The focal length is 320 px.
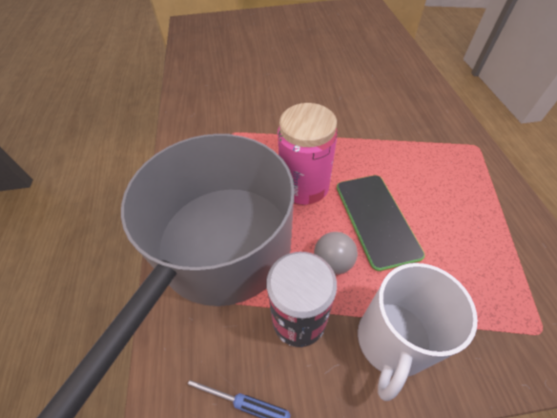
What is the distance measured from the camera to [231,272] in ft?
1.089

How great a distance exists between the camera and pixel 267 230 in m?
0.469

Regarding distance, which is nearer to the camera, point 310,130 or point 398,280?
point 398,280

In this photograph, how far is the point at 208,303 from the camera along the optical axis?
404 millimetres

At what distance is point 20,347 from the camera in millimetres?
1128

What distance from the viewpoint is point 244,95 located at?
673 mm

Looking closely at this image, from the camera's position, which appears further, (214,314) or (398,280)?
(214,314)

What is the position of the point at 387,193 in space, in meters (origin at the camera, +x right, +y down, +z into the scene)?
(0.171, -0.025, 0.497)

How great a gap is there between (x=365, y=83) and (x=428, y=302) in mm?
501

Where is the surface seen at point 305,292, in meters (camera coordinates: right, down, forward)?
(0.025, 0.076, 0.290)

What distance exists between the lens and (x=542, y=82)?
1.577m

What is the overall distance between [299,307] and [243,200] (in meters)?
0.254

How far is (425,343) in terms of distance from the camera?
0.371 meters

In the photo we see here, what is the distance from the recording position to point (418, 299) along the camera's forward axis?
362 millimetres

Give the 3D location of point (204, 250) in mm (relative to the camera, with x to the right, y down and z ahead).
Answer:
(-106, 59, 453)

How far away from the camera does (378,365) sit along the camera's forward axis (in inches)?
13.77

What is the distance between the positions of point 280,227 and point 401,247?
0.199m

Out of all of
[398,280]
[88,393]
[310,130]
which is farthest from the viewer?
[310,130]

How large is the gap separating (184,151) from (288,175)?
154 mm

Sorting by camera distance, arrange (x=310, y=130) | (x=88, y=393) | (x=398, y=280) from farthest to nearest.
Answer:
(x=310, y=130), (x=398, y=280), (x=88, y=393)

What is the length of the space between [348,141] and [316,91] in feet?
0.542

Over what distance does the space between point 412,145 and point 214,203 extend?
0.363 meters
